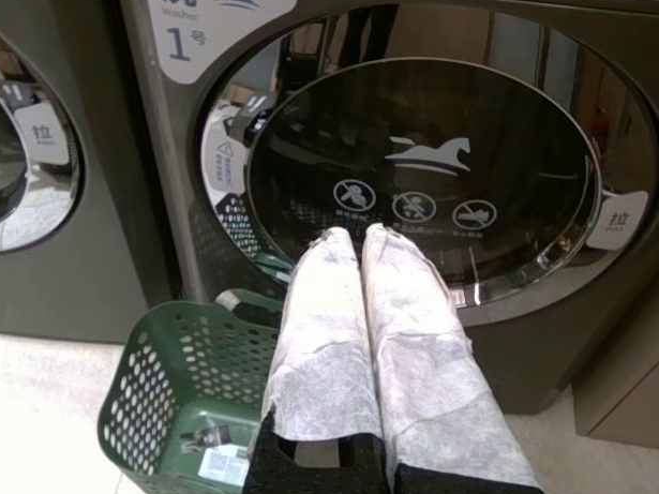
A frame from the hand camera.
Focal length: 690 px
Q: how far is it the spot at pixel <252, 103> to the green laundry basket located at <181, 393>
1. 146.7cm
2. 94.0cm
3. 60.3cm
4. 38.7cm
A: 3
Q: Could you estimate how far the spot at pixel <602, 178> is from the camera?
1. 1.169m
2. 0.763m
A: 2
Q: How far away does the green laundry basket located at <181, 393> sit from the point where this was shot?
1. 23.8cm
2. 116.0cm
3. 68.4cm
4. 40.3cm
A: 2
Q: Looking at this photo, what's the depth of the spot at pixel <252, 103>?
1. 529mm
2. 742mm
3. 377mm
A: 2
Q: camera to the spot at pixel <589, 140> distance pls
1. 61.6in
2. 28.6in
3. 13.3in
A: 2
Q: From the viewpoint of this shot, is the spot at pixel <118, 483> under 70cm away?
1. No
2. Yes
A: 1
